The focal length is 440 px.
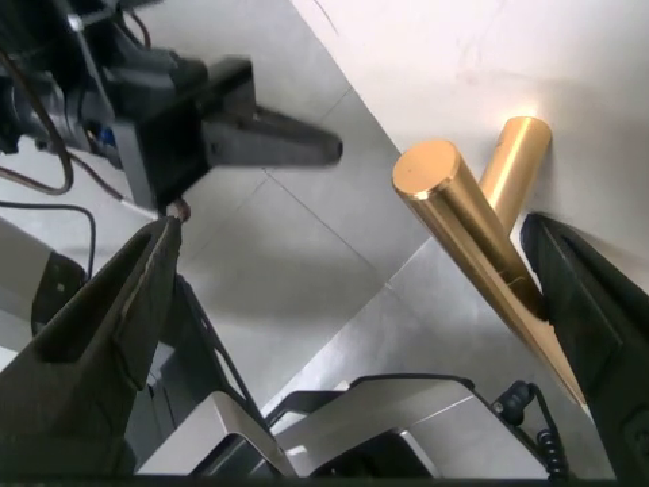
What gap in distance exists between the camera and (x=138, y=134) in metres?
0.212

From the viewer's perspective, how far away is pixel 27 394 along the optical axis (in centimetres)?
7.4

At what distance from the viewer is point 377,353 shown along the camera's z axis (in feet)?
2.926

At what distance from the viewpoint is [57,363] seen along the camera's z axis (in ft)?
0.268

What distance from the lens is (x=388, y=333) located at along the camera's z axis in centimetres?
89.4

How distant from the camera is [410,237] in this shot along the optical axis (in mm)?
843

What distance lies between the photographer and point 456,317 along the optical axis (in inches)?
31.94

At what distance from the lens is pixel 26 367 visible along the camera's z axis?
0.261 feet
